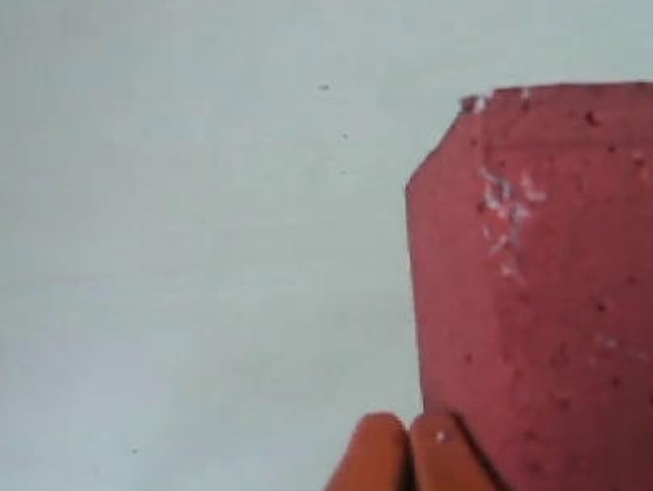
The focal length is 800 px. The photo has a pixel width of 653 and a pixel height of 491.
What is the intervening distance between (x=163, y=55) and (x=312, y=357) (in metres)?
0.12

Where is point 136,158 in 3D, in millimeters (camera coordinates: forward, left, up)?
(270, 61, 28)

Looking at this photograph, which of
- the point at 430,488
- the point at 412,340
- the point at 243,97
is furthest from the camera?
the point at 243,97

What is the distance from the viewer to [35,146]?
27.4 cm

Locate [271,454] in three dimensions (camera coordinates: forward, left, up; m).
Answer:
(0.234, 0.016, -0.060)

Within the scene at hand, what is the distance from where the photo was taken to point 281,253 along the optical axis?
255 millimetres

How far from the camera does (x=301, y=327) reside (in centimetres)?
24.6

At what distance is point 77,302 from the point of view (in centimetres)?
25.5

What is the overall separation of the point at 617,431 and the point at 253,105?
0.20 m

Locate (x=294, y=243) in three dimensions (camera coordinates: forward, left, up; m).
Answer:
(0.256, 0.010, 0.000)

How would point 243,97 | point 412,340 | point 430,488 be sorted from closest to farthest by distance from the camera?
point 430,488 → point 412,340 → point 243,97

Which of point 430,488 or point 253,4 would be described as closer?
point 430,488

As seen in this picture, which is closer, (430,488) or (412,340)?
(430,488)

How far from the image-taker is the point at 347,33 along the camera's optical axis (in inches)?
11.09

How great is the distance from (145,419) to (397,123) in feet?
0.40

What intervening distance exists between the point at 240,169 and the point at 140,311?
55 millimetres

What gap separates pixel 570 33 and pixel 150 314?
0.17 metres

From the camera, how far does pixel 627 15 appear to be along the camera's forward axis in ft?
0.91

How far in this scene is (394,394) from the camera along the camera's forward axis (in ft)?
0.78

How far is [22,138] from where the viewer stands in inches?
10.85

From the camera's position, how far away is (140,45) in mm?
285

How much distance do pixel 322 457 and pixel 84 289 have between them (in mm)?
90
